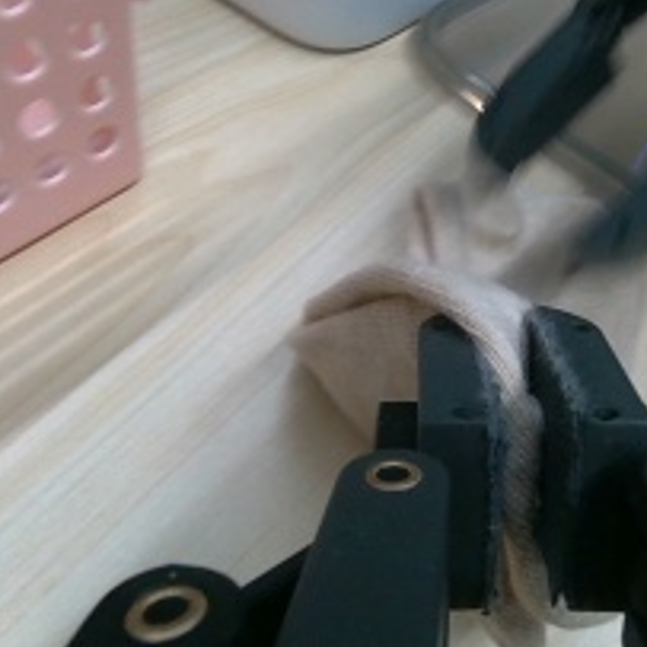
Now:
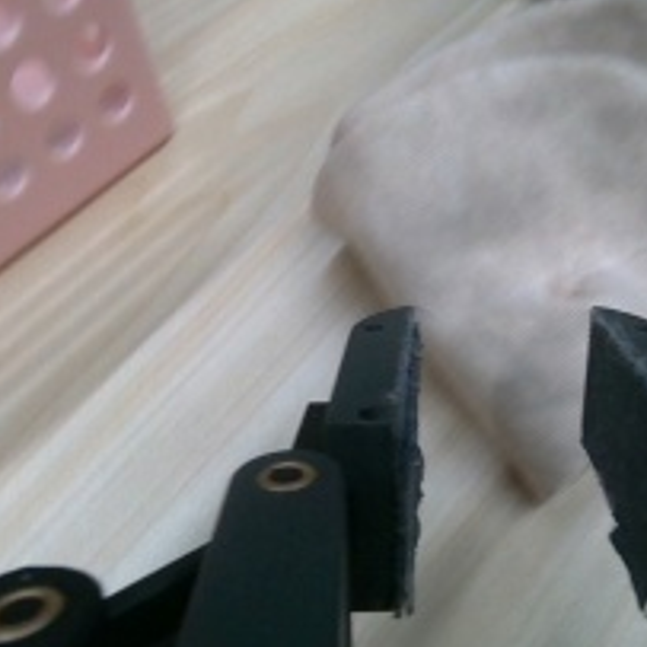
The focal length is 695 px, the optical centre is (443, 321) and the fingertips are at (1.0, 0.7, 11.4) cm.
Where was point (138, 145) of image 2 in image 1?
[112, 183]
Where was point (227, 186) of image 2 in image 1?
[192, 230]
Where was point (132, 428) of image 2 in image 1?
[92, 442]
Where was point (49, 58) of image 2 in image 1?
[58, 99]
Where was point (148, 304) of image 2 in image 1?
[111, 329]
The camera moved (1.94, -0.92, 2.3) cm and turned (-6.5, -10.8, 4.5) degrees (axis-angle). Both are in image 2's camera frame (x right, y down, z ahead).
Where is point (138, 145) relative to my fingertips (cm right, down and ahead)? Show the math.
In image 1: (112, 183)
Lens distortion: small
Corrected for the turn = (112, 183) rotated by (6.5, 10.8, -4.5) degrees = (243, 132)
Shift in x = 243 - 138 = 105 px
Pixels from centre = 243 - 443 = -200 px
Depth = (focal length * move right - pixels from centre * move ahead) / shift = (695 * 1.94 - (-200) * 2.3) / 105 = (1348.3 - (-460)) / 105 = 1808.3 / 105 = 17.2 cm
Right of the camera = (x - centre x) * depth / focal length = (138 - 443) * 17.2 / 695 = -7.5 cm
Down from the camera = (y - centre y) * depth / focal length = (145 - 321) * 17.2 / 695 = -4.4 cm
Offset = (right, down, depth) - fingertips = (-7.5, -4.4, 17.2) - (1.0, 0.7, 11.4) = (-8.5, -5.1, 5.8) cm
Between the fingers? no
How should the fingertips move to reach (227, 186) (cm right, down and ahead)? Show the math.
In image 1: (192, 230)
Lens distortion: small
Corrected for the turn = (192, 230) rotated by (6.5, 10.8, -4.5) degrees = (320, 169)
Shift in x = 320 - 227 = 93 px
Pixels from centre = 320 - 443 = -123 px
Depth = (focal length * move right - pixels from centre * move ahead) / shift = (695 * 1.94 - (-123) * 2.3) / 93 = (1348.3 - (-282.9)) / 93 = 1631.2 / 93 = 17.5 cm
Right of the camera = (x - centre x) * depth / focal length = (227 - 443) * 17.5 / 695 = -5.4 cm
Down from the camera = (y - centre y) * depth / focal length = (186 - 321) * 17.5 / 695 = -3.4 cm
Offset = (right, down, depth) - fingertips = (-5.4, -3.4, 17.5) - (1.0, 0.7, 11.4) = (-6.4, -4.1, 6.1) cm
Between the fingers? no
